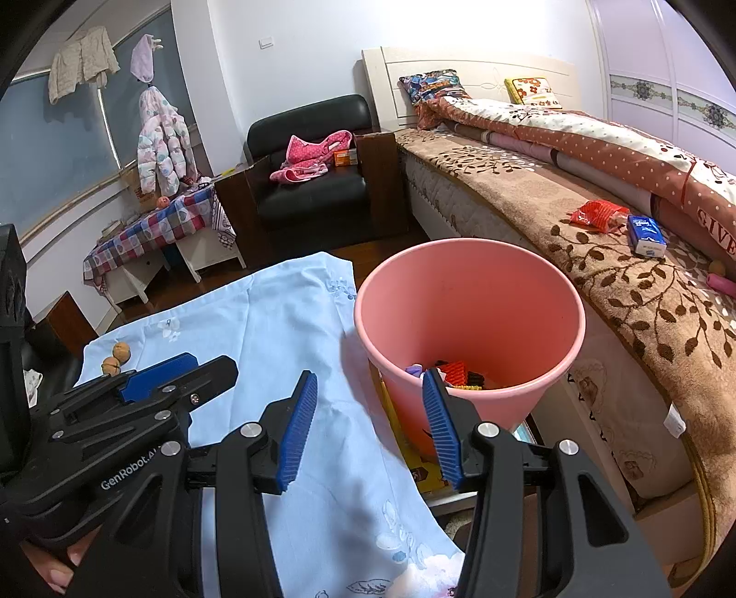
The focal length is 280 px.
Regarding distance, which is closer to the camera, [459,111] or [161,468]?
[161,468]

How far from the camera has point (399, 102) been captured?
1485mm

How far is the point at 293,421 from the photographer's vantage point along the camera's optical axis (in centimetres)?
8.7

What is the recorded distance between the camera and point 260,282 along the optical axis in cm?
38.6

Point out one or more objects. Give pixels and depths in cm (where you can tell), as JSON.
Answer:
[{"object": "pink bucket", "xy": [469, 294], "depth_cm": 35.6}, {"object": "bed", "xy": [643, 294]}, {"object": "red wrapper", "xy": [598, 213], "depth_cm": 31.4}, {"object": "blue pack", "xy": [646, 234]}, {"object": "quilt", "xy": [710, 229]}]

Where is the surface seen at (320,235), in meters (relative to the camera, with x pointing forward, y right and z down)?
(1.399, -0.248, -0.347)

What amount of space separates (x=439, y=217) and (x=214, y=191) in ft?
3.626

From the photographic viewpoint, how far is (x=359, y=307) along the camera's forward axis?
26.5 cm

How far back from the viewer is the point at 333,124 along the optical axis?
1482mm

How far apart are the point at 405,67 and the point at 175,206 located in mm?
1623

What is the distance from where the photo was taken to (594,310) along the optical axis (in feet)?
0.963

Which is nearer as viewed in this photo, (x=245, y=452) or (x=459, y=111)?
(x=245, y=452)

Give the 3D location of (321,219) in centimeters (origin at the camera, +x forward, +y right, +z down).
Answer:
(134.4, -23.4, -41.4)

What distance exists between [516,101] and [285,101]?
5.290 feet

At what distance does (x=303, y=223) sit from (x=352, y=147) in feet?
1.852

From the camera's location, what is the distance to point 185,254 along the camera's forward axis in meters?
1.438

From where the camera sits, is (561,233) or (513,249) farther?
(561,233)

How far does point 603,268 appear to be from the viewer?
0.281 m
